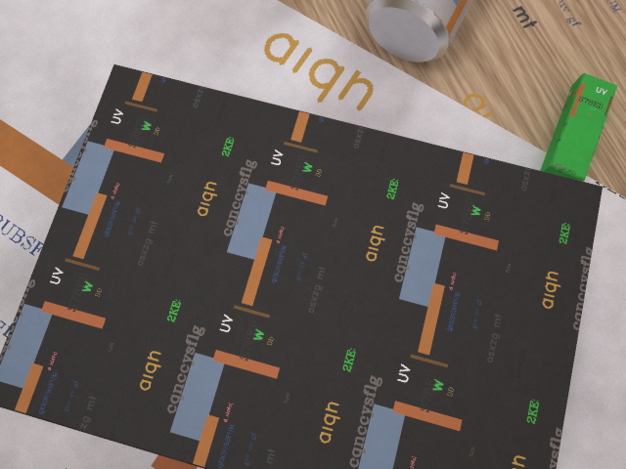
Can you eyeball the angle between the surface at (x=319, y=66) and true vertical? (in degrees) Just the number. 90
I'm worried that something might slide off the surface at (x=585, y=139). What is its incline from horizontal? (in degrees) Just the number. 0
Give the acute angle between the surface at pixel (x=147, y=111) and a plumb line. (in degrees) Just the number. 90
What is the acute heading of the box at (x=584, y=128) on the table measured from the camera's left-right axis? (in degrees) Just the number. 66
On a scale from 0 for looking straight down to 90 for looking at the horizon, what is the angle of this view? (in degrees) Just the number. 12
